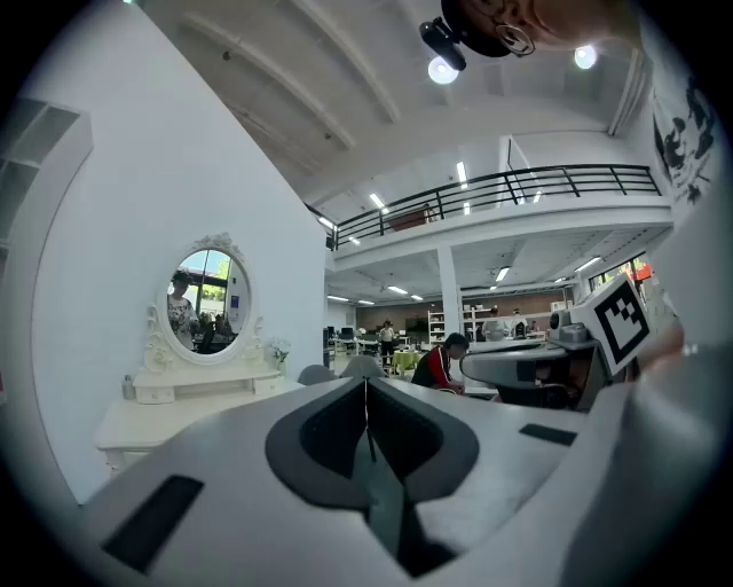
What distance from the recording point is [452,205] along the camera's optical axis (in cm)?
318.2

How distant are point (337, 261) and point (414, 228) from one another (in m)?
2.12

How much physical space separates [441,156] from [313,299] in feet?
15.12

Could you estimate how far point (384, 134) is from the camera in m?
3.20

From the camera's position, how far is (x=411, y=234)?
317.9cm

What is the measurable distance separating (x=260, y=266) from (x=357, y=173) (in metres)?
4.52

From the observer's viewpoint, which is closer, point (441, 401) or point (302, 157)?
point (441, 401)

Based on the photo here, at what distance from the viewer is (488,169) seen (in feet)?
11.25

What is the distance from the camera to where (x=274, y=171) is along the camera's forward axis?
1.16 meters

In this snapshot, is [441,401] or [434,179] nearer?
[441,401]

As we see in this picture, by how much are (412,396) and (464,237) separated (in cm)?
319.9

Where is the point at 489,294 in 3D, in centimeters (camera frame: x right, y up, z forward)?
(391.3, -1.0, 485.2)

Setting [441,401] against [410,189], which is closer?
[441,401]

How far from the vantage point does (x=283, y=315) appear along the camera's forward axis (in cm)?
116.5

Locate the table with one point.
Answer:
[182,396]

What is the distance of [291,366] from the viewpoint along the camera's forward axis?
1.16 m

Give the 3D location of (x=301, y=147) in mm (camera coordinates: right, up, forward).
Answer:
(-1697, 3824, 3560)

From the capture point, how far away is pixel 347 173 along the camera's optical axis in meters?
4.27
